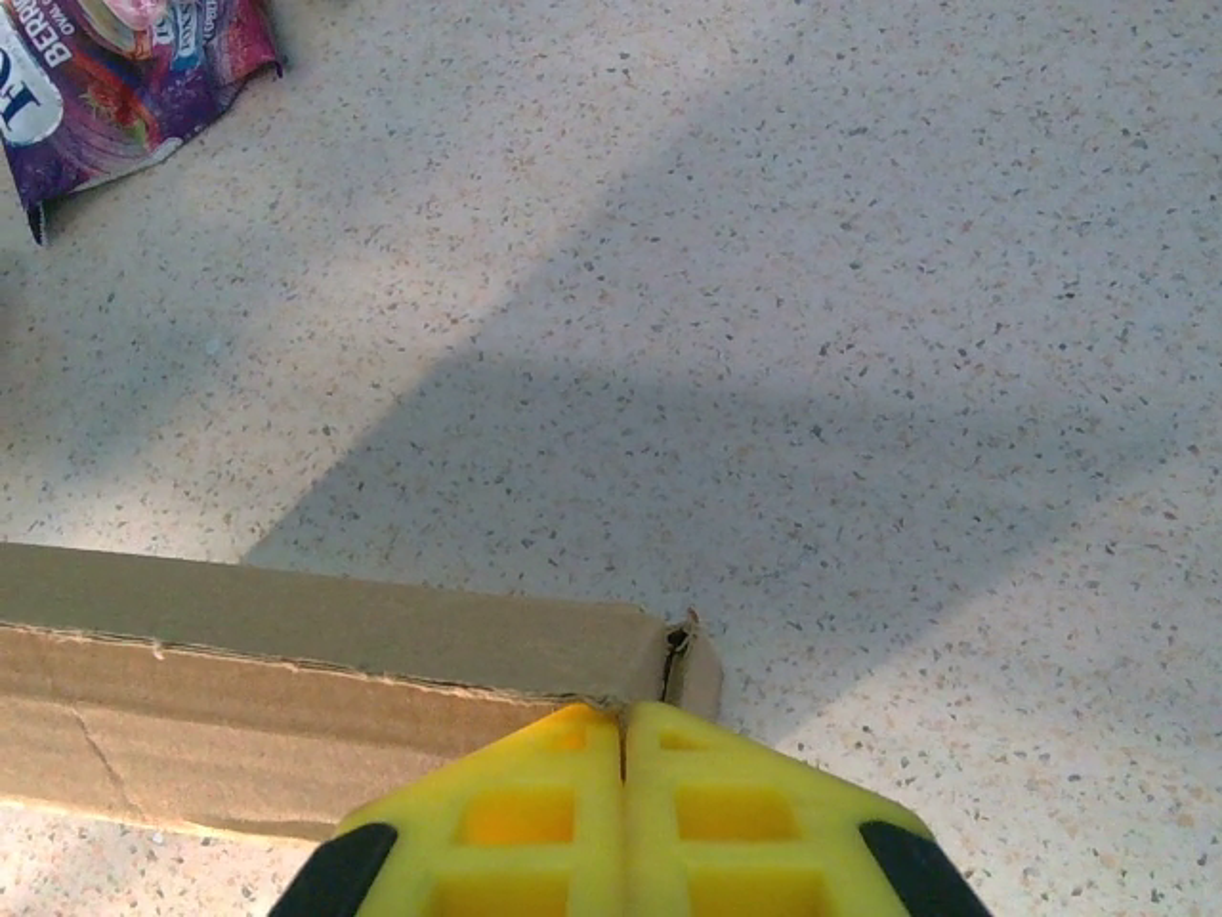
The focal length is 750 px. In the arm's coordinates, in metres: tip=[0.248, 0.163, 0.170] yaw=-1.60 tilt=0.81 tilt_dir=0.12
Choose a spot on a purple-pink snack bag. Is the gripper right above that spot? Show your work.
Purple-pink snack bag: pixel (104, 96)
Where the gripper would land: (703, 732)
Offset right in the picture ≈ -0.257 m
Offset up in the picture ≈ 0.277 m
Picture right, in the arm's axes = (cos(yaw), sin(yaw)) = (cos(-1.60), sin(-1.60)) = (-0.029, -1.000)
Picture up, in the arm's axes = (-sin(yaw), cos(yaw)) = (1.000, -0.029)
Move = offset right * picture right + offset up * picture up = -0.257 * (-0.029, -1.000) + 0.277 * (1.000, -0.029) = (0.284, 0.249) m
Goal = tip + move = (0.248, 0.163) + (0.284, 0.249) = (0.532, 0.412) m
Length of the move = sqrt(0.284^2 + 0.249^2) = 0.378 m
Lined up (within 0.02 m)? 0.378 >= 0.02, so no
